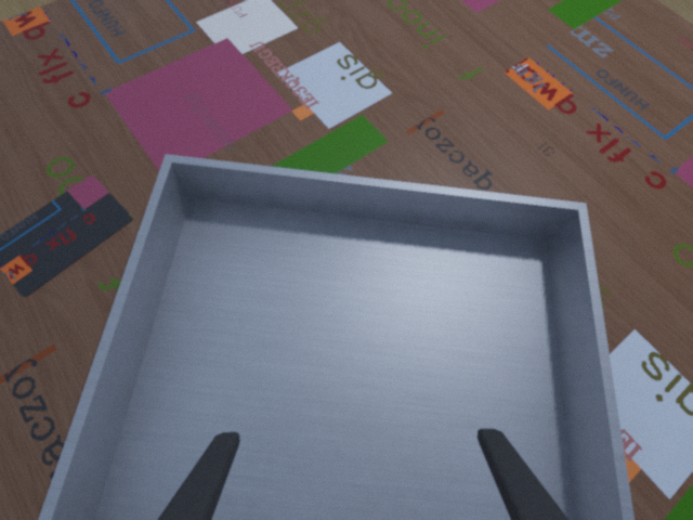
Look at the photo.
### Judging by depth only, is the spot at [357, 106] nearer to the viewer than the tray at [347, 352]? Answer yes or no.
No

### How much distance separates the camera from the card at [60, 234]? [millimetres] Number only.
293

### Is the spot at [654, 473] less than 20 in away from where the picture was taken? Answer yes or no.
Yes

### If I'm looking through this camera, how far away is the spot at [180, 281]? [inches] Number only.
11.1

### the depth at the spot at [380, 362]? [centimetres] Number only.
26.6

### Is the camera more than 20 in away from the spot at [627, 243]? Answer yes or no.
No

